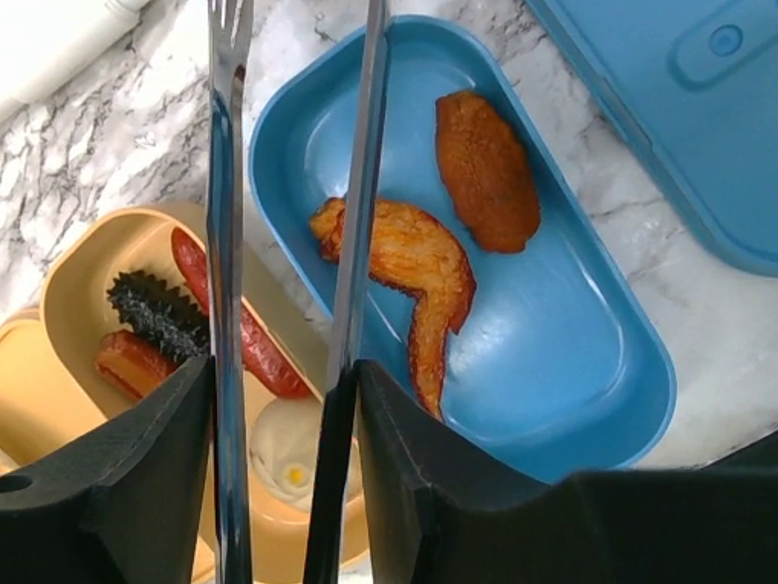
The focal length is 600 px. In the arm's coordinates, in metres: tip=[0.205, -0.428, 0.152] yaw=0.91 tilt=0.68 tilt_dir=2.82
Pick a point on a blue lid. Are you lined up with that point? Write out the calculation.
Blue lid: pixel (671, 17)
Going straight down, the gripper lands at: (367, 278)
Error right in the picture ~ 0.108 m
Error up in the picture ~ 0.100 m
Picture right, in the arm's axes = (cos(yaw), sin(yaw)) = (cos(0.91), sin(0.91)) = (0.614, 0.790)
Picture up, in the arm's axes = (-sin(yaw), cos(yaw)) = (-0.790, 0.614)
Move = error right * picture right + error up * picture up = 0.108 * (0.614, 0.790) + 0.100 * (-0.790, 0.614) = (-0.013, 0.147) m
Goal = tip + move = (0.205, -0.428) + (-0.013, 0.147) = (0.192, -0.281) m
Distance to move = sqrt((-0.013)**2 + 0.147**2) = 0.148 m
Lined up (within 0.02 m)? 0.148 >= 0.02, so no
